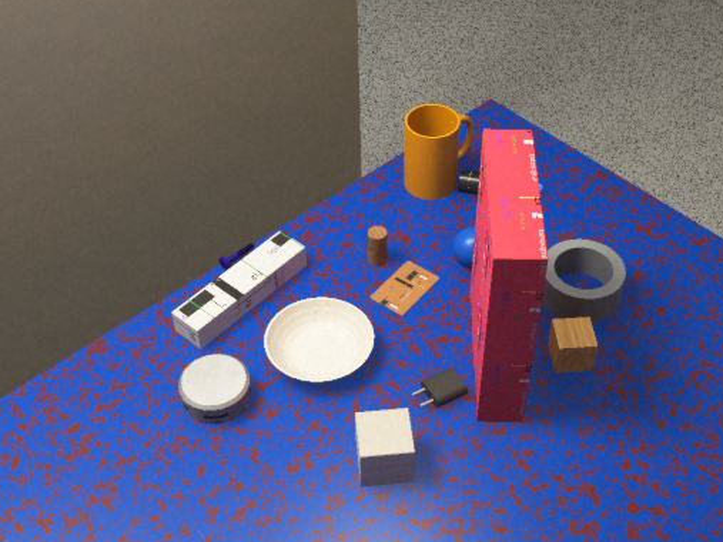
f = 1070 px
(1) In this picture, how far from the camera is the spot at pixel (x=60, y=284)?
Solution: 1.74 m.
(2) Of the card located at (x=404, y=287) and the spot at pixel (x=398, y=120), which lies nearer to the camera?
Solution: Pretty sure it's the card located at (x=404, y=287).
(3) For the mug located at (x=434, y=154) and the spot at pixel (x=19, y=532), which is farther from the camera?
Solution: The mug located at (x=434, y=154) is the more distant one.
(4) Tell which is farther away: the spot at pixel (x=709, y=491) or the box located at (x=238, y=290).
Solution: The box located at (x=238, y=290), I'd say.
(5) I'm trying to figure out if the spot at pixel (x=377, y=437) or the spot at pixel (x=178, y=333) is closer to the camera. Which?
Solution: The spot at pixel (x=377, y=437).
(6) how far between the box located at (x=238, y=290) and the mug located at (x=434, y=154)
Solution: About 0.34 m apart.
